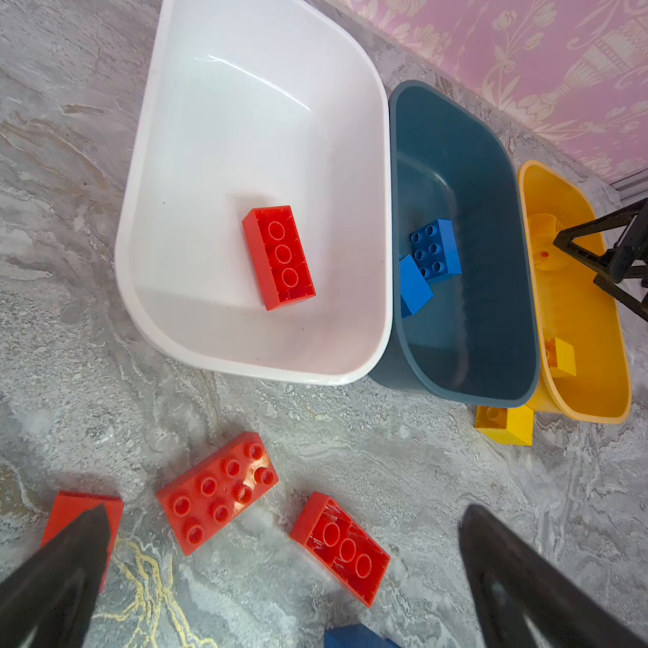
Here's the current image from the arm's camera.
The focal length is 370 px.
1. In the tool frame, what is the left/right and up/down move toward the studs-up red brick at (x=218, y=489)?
0.035 metres to the left, 0.085 metres down
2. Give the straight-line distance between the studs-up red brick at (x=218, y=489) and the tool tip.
0.124 metres
